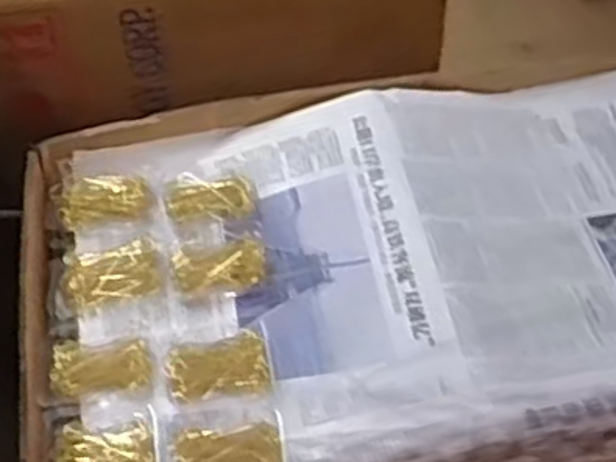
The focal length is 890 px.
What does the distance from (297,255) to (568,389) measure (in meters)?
0.215

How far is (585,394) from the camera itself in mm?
643

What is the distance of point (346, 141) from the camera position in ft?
2.501

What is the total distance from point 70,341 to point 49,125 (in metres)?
0.336

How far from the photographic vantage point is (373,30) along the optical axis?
954 millimetres

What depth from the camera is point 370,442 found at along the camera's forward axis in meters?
0.621

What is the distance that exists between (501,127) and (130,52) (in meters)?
0.355

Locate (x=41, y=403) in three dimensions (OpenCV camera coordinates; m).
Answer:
(-0.192, 0.125, 0.617)

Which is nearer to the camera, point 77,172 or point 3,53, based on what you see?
point 77,172

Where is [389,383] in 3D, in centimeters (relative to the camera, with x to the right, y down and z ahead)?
(5.5, 10.7, 64.4)

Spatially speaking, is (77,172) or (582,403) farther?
(77,172)

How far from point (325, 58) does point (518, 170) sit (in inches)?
12.03

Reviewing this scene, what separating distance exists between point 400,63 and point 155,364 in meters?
0.475

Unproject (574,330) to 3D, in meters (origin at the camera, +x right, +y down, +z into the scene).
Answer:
(0.187, 0.072, 0.683)

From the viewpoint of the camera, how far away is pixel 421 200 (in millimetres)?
726

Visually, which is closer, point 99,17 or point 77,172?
point 77,172

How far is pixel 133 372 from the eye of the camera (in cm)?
63.4

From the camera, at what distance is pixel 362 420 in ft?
2.072

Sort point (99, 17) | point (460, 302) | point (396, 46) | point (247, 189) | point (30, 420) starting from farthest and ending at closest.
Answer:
point (396, 46)
point (99, 17)
point (247, 189)
point (460, 302)
point (30, 420)

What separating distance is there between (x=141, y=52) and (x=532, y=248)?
41.2cm

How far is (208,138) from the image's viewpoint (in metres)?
0.788

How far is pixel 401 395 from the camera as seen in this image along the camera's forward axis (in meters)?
0.637

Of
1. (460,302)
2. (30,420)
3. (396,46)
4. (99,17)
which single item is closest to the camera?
(30,420)
